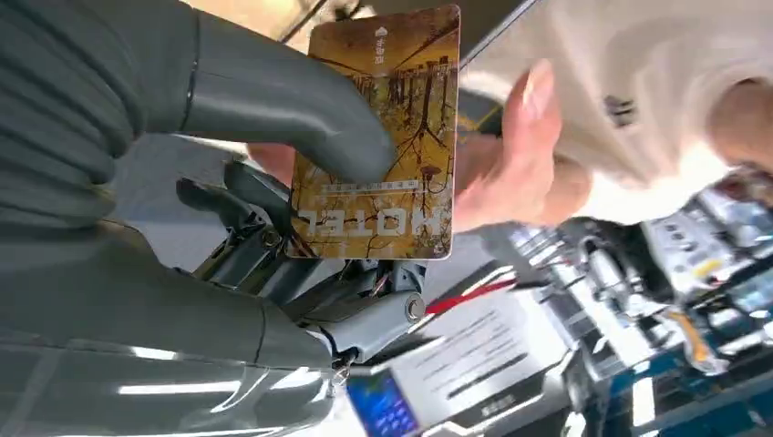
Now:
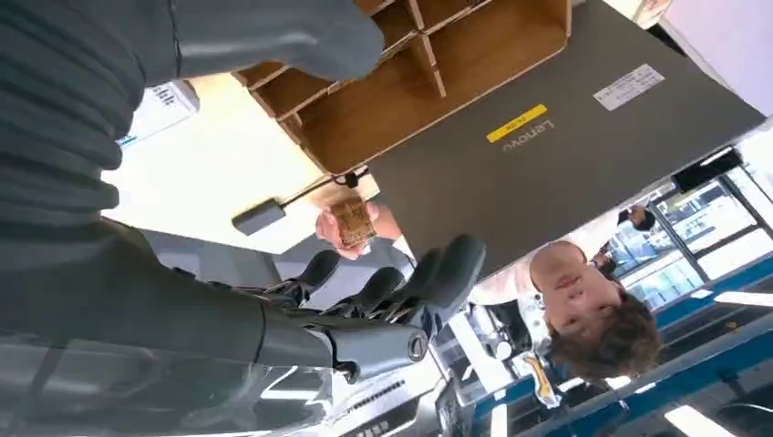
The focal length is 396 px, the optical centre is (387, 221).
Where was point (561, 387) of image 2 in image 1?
[725, 349]
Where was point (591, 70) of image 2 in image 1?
out of view
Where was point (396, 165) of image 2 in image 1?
out of view
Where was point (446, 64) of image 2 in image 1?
out of view
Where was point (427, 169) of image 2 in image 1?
out of view
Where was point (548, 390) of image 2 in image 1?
[705, 353]
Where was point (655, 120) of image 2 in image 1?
out of view
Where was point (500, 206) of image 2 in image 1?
out of view
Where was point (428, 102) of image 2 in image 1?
out of view
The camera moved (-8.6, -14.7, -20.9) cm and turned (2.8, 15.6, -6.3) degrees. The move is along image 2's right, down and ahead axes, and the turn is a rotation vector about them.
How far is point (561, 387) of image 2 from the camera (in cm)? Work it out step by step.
Match in image 1: (725, 349)
Lens distortion: small
With the camera's turn undone = (725, 349) rotated by (-2.8, -15.6, 6.3) degrees = (561, 374)
Disparity in y = 374 - 387 = -13 px
Pixels from centre = 374 - 221 = 153 px
Depth = (focal length × move down - pixels from centre × move ahead) / disparity = (396 × (-14.7) - 153 × (-20.9)) / (-13) = (-5821.2 - (-3197.7)) / (-13) = -2623.5 / (-13) = 201.8 cm
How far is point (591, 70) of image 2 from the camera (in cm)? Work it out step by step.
Match in image 1: out of view, so can't triangulate
Depth by eye ≈ 45.5 cm
